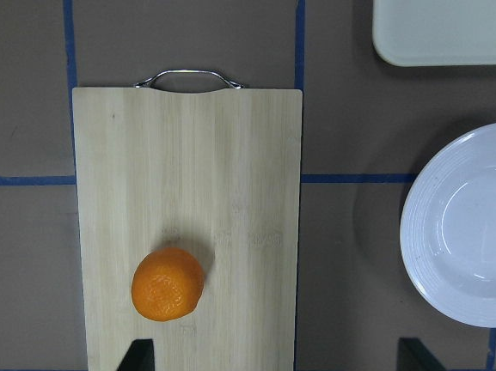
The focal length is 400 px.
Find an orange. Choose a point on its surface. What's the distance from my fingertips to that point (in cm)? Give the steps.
Where the fingertips would meet: pixel (272, 350), depth: about 16.0 cm
Orange: pixel (168, 285), depth: about 38.3 cm
Ahead = object depth - fingertip depth = 38.3 - 16.0 = 22.3 cm
Right of the fingertips: about -8.4 cm
Down from the fingertips: about 1.9 cm
Straight-line distance = sqrt(ahead^2 + right^2 + down^2) = sqrt(22.3^2 + (-8.4)^2 + 1.9^2) = 23.9 cm
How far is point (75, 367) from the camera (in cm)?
48.1
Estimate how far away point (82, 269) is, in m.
0.450
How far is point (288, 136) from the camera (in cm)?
42.4
